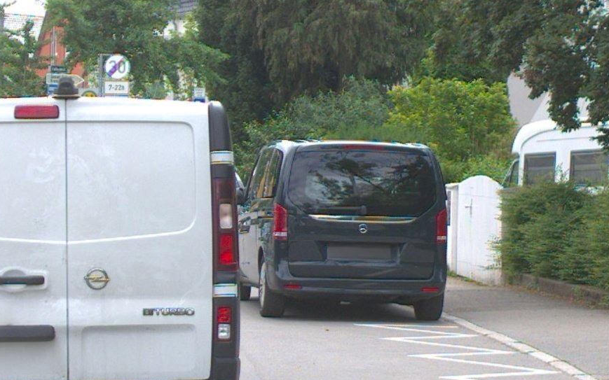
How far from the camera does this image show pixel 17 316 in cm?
1213

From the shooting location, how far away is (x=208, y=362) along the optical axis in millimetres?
12209

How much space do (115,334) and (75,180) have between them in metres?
0.80

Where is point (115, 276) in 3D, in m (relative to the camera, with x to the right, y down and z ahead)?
(-0.96, 0.44, 12.14)

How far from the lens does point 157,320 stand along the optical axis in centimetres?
1216

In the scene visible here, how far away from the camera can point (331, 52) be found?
59471 millimetres

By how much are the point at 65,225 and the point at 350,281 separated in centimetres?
1220

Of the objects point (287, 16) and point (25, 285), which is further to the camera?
point (287, 16)

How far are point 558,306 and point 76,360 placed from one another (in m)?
15.2

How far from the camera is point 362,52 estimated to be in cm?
6088

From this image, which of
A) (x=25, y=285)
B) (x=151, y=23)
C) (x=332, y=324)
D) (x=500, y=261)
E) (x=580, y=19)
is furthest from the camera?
(x=151, y=23)

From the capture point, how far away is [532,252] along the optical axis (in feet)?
101

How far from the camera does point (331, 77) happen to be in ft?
201

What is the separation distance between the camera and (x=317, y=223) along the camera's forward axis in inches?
946

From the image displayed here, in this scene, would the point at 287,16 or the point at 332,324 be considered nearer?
the point at 332,324

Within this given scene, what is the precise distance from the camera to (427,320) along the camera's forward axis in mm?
24784

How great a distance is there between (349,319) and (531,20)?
7.18 m

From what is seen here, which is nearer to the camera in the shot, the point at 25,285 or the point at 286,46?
the point at 25,285

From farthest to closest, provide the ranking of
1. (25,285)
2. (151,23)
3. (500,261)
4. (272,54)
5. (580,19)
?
(272,54)
(151,23)
(500,261)
(580,19)
(25,285)

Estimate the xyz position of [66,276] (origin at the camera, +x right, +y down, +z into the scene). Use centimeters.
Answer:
(-121, 44, 1213)

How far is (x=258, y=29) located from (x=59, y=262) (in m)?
50.4

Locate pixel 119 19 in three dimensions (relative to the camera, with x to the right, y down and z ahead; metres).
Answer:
(-4.36, -4.01, 56.65)

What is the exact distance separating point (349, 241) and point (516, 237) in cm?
841
